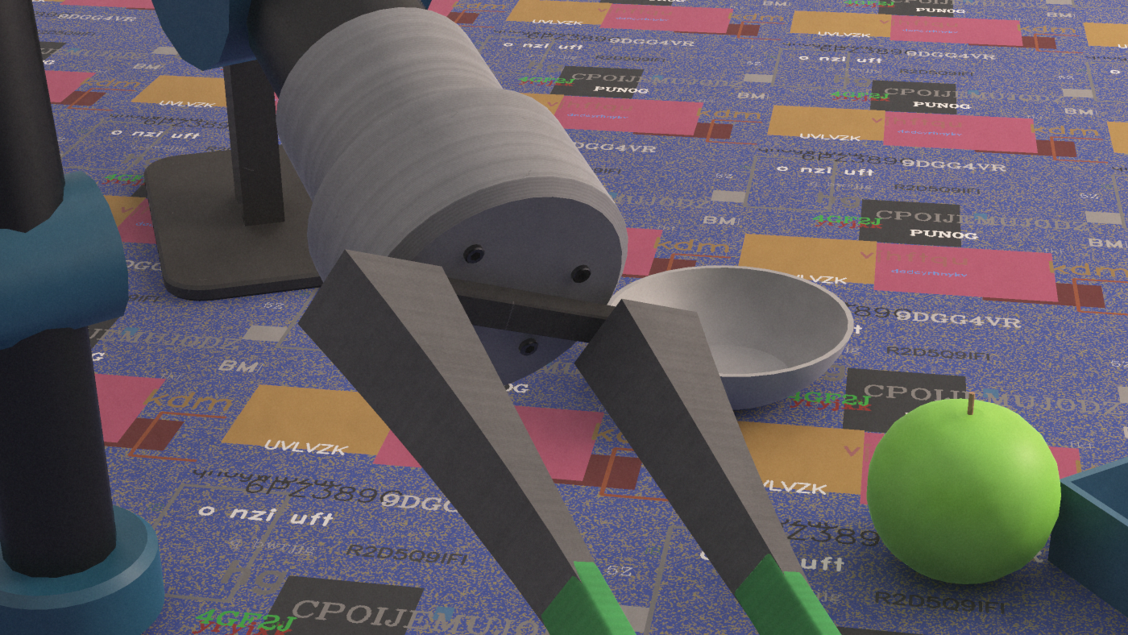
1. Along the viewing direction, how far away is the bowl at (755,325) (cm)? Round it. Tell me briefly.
The depth is 103 cm.
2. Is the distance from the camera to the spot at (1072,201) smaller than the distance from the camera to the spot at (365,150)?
No
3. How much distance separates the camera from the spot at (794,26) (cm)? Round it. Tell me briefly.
About 155 cm.
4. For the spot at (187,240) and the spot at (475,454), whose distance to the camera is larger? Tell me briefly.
The spot at (187,240) is further.
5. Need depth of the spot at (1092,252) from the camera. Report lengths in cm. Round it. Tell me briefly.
The camera is 114 cm from the spot at (1092,252).
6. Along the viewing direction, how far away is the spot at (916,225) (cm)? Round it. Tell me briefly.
118 cm, roughly.
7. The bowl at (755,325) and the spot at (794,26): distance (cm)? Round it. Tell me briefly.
About 59 cm, straight-line.
